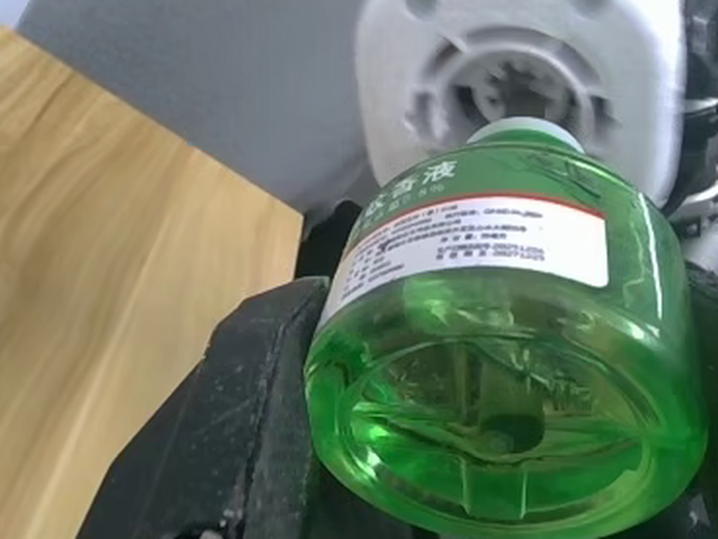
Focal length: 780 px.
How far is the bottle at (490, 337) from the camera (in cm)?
8.1
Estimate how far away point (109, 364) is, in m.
0.402
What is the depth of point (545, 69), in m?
0.123
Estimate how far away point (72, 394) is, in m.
0.374
